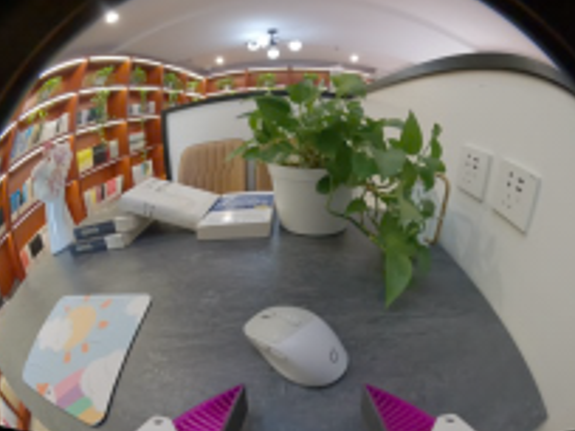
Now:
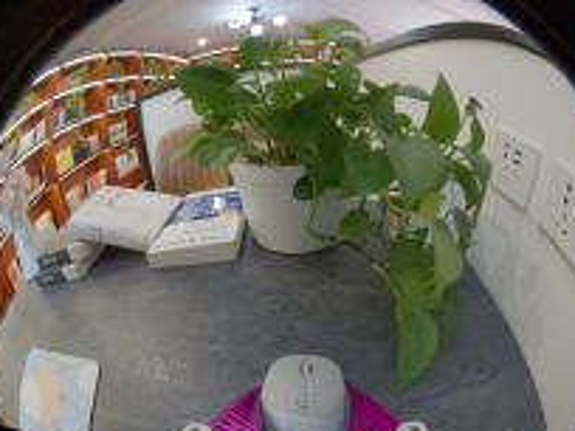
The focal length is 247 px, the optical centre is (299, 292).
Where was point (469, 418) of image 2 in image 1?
[446, 335]
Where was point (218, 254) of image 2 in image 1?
[255, 232]
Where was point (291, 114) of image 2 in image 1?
[320, 135]
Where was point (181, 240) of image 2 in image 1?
[226, 220]
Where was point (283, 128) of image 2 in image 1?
[315, 144]
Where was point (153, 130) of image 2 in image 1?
[177, 143]
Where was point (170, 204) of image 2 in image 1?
[210, 198]
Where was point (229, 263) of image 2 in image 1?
[263, 238]
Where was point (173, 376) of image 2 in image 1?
[223, 299]
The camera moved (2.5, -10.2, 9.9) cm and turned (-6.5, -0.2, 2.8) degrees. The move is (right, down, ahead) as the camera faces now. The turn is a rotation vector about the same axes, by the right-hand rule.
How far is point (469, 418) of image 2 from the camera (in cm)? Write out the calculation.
Match in image 1: (446, 335)
Lens distortion: too large to triangulate
Estimated depth ≈ 16.1 cm
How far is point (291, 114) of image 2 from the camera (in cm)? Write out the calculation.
Match in image 1: (320, 135)
Lens distortion: too large to triangulate
Estimated depth ≈ 15.5 cm
